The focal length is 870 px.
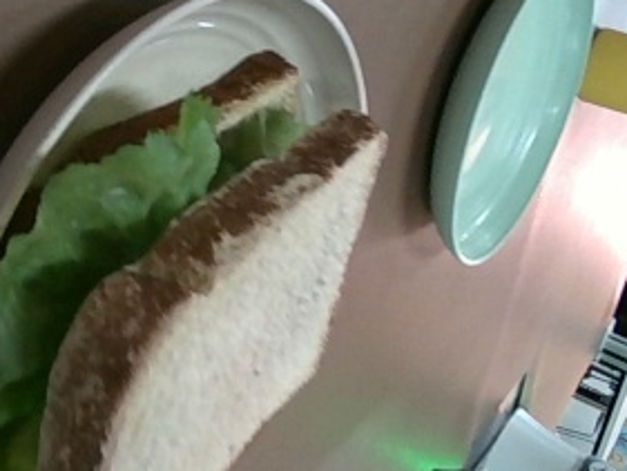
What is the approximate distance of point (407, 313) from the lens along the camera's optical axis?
22.37 inches

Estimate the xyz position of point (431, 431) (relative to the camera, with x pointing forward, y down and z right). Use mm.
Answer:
(750, 163, 97)

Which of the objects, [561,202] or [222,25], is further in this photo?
[561,202]

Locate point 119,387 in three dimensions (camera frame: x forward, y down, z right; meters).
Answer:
(0.183, 0.032, -0.041)

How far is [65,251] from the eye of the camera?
20.4 cm

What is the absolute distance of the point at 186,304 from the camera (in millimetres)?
191

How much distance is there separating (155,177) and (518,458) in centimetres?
79.7

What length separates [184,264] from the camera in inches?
7.77

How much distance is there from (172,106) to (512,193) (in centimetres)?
38.6

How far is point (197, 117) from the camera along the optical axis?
236 mm

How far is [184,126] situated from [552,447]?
0.81m

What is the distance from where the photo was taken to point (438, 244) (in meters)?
0.57

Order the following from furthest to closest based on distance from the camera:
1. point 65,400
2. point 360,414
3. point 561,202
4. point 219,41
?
point 561,202, point 360,414, point 219,41, point 65,400

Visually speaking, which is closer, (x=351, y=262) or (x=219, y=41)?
(x=219, y=41)

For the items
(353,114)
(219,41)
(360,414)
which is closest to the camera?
(353,114)

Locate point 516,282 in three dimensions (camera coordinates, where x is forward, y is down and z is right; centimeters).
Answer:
(80.9, 4.1, 18.2)

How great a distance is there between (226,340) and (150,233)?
3.4 centimetres

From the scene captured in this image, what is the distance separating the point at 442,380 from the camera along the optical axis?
715mm

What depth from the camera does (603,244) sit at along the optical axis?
1193 millimetres

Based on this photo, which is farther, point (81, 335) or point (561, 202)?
point (561, 202)

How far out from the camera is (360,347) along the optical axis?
515 mm

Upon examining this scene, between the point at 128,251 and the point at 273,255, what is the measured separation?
0.04 metres

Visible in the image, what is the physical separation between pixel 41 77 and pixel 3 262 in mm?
56
